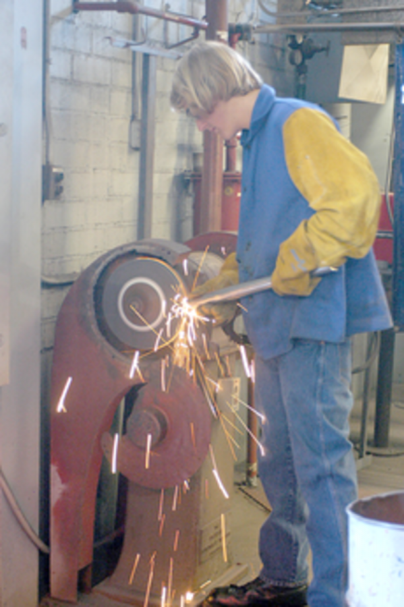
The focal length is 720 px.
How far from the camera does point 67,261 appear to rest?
2.64m

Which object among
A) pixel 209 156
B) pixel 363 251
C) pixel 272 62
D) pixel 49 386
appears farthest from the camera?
pixel 272 62

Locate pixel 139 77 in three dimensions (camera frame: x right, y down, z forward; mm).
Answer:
(-256, -934, 2977)

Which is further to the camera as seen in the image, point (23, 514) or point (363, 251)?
point (23, 514)

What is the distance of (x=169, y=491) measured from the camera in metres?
2.34

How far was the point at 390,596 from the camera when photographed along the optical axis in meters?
1.02

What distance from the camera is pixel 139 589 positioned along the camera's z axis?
2410 millimetres

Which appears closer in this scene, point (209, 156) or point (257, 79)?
point (257, 79)

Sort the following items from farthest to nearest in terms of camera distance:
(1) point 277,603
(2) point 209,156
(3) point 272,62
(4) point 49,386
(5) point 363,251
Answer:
1. (3) point 272,62
2. (2) point 209,156
3. (4) point 49,386
4. (1) point 277,603
5. (5) point 363,251

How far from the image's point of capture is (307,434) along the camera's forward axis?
186 cm

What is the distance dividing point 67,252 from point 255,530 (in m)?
1.38

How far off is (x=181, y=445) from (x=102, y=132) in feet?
4.32

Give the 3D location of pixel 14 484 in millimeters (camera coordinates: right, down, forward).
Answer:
(-595, 574, 2287)

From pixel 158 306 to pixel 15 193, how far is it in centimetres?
57

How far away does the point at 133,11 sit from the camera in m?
2.53

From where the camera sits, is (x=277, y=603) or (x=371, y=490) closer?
(x=277, y=603)

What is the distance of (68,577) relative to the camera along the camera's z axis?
2354mm

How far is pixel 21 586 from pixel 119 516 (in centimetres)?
45

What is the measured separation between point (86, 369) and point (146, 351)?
0.22 meters

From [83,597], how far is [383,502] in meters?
1.54

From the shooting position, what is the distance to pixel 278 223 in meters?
1.88

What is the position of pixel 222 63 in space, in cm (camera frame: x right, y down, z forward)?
(5, -63, 188)

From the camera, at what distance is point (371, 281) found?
1.89 metres
